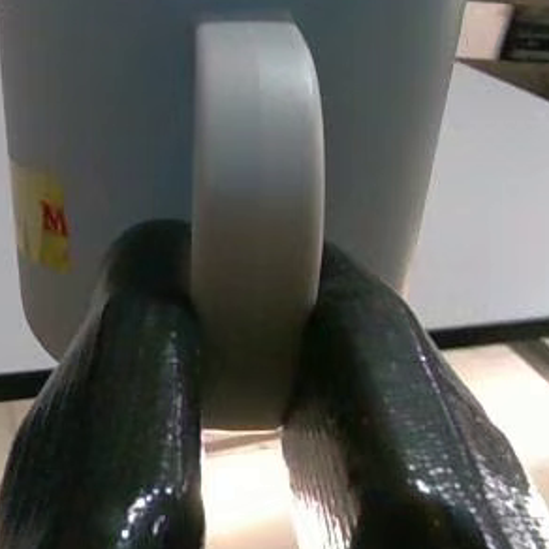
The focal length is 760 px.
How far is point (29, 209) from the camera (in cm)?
13.2
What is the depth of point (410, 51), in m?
0.111
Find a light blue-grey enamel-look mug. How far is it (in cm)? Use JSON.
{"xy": [217, 123], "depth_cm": 7.4}
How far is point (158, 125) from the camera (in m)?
0.103
